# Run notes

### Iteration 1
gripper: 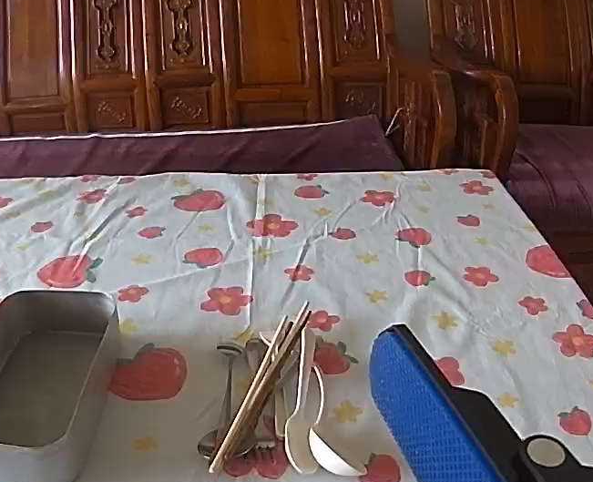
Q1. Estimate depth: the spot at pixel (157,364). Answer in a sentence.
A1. In camera coordinates, the spot at pixel (157,364) has a depth of 20 inches.


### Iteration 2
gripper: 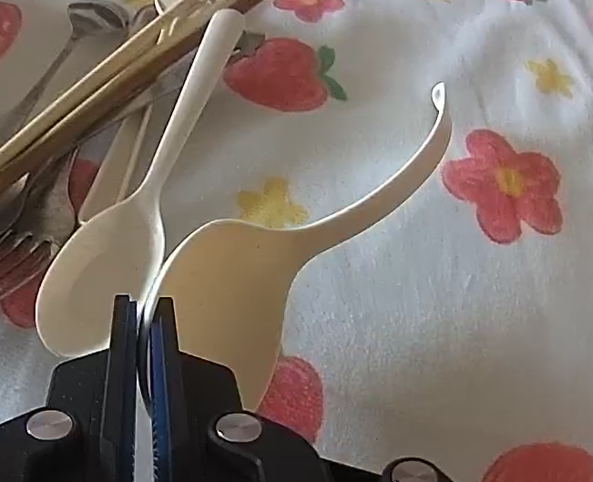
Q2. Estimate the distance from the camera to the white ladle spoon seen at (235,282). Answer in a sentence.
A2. The estimated depth of the white ladle spoon seen at (235,282) from the camera is 6 inches.


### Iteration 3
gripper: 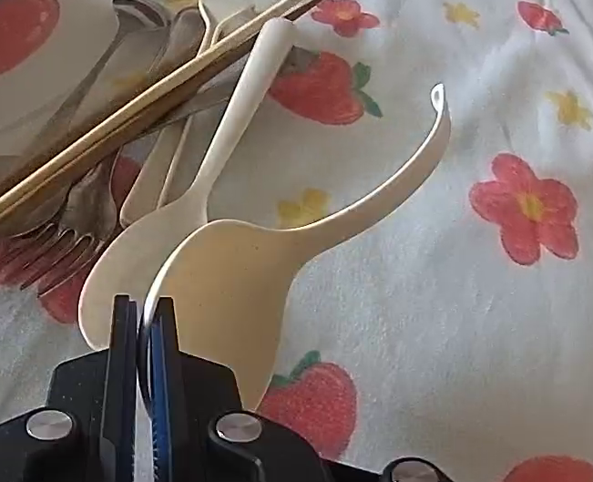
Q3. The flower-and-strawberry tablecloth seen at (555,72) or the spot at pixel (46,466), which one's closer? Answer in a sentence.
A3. Weighing the spot at pixel (46,466) against the flower-and-strawberry tablecloth seen at (555,72) for camera distance, the nearer is the spot at pixel (46,466).

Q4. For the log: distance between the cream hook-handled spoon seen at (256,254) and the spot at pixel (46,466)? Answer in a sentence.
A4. The segment joining the cream hook-handled spoon seen at (256,254) and the spot at pixel (46,466) has a length of 3 inches.

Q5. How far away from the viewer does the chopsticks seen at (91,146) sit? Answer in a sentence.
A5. By my estimate, the chopsticks seen at (91,146) are 7 inches from the camera.

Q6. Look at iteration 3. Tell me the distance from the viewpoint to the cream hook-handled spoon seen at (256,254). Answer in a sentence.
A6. Looking through the camera, the cream hook-handled spoon seen at (256,254) is about 6 inches away.

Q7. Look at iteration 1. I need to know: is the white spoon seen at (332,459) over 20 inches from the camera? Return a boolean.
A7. False


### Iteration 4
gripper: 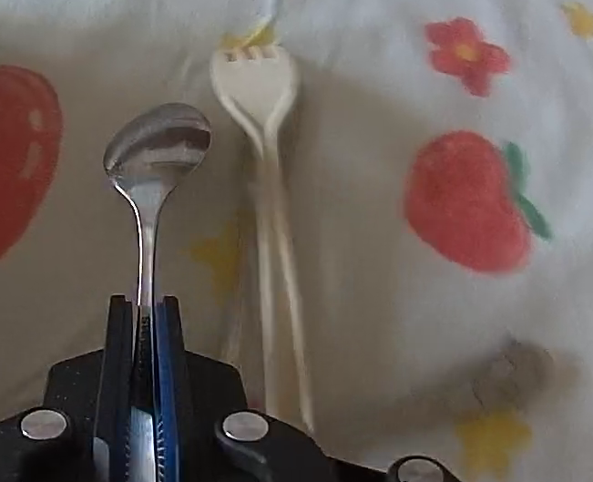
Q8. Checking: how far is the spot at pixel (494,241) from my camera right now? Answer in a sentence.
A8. The depth of the spot at pixel (494,241) is 7 inches.


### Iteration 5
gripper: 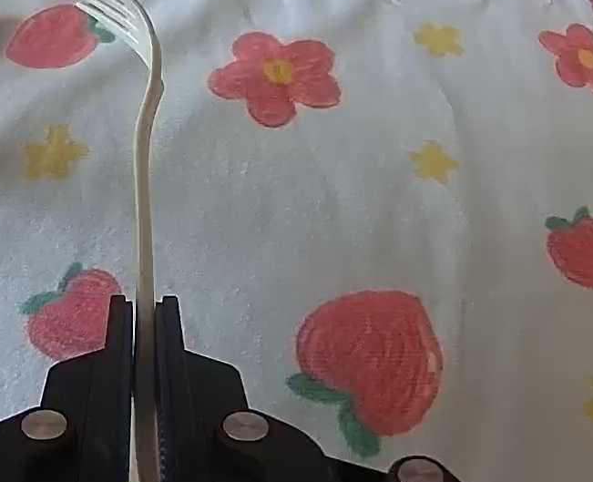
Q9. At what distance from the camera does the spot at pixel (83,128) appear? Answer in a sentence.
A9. Seen from the camera, the spot at pixel (83,128) lies at a depth of 8 inches.

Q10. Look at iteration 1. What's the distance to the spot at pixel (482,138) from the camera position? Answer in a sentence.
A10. The spot at pixel (482,138) appears at a camera distance of 44 inches.

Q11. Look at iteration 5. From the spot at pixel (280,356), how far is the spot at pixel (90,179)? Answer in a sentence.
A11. The segment joining the spot at pixel (280,356) and the spot at pixel (90,179) has a length of 4 inches.

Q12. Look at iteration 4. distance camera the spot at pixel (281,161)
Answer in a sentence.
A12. The spot at pixel (281,161) appears at a camera distance of 7 inches.

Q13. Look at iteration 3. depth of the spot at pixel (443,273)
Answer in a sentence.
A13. From the lens, the spot at pixel (443,273) is about 8 inches away.

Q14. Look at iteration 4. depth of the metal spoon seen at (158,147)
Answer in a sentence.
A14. The camera depth at the metal spoon seen at (158,147) is 6 inches.

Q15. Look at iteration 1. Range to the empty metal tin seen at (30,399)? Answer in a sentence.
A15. The camera sees the empty metal tin seen at (30,399) at a depth of 18 inches.

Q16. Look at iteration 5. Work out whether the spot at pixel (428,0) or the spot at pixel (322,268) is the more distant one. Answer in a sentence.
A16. Of the spot at pixel (428,0) and the spot at pixel (322,268), the one sitting further away is the spot at pixel (428,0).

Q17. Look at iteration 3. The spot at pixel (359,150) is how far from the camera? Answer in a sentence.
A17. The distance between the lens and the spot at pixel (359,150) is 9 inches.

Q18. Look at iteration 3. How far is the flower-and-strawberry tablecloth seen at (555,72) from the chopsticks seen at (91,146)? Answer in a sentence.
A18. The 3D distance between the flower-and-strawberry tablecloth seen at (555,72) and the chopsticks seen at (91,146) comes to 10 inches.

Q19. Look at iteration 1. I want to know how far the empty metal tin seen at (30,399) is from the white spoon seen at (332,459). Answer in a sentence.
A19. The straight-line distance between the empty metal tin seen at (30,399) and the white spoon seen at (332,459) is 11 inches.

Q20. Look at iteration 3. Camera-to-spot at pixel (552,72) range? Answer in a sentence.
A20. The camera sees the spot at pixel (552,72) at a depth of 11 inches.

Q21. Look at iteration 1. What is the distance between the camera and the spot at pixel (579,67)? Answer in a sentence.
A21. The distance from the camera to the spot at pixel (579,67) is 57 inches.

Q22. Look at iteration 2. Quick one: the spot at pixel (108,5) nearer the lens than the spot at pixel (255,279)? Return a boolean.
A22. False

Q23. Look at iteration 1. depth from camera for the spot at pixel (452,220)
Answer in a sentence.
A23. Measured from the camera, the spot at pixel (452,220) is 31 inches away.

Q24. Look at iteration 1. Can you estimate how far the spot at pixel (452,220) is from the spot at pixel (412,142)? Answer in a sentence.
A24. The segment joining the spot at pixel (412,142) and the spot at pixel (452,220) has a length of 19 inches.

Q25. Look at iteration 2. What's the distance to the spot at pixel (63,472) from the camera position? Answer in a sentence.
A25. The distance between the lens and the spot at pixel (63,472) is 3 inches.

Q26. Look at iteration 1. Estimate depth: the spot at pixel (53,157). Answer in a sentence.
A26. The distance from the camera to the spot at pixel (53,157) comes out to 52 inches.

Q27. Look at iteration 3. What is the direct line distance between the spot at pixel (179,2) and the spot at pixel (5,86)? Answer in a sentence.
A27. The spot at pixel (5,86) lies at a distance from the spot at pixel (179,2) of about 4 inches.

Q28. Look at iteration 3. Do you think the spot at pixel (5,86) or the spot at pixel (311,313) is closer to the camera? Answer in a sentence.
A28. Checking the spot at pixel (5,86) against the spot at pixel (311,313), the one with less depth is the spot at pixel (311,313).

